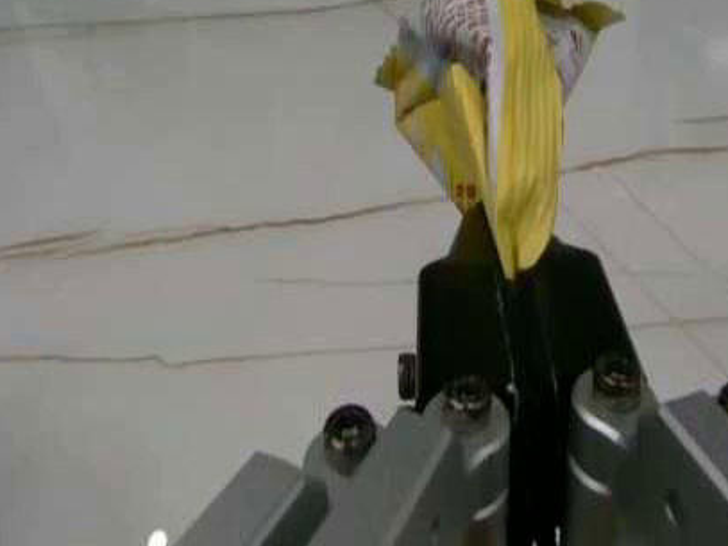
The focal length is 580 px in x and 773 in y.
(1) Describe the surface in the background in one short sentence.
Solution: It is a pale, glossy tiled surface with thin brown veins.
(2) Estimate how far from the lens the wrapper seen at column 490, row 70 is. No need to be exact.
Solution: 12 centimetres
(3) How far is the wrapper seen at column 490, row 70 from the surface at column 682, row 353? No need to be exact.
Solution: 23 centimetres
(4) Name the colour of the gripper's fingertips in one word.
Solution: Black
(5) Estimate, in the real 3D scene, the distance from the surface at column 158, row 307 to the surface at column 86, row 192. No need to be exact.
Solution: 15 centimetres
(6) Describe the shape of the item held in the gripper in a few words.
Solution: Crumpled, narrowing to a point at the bottom
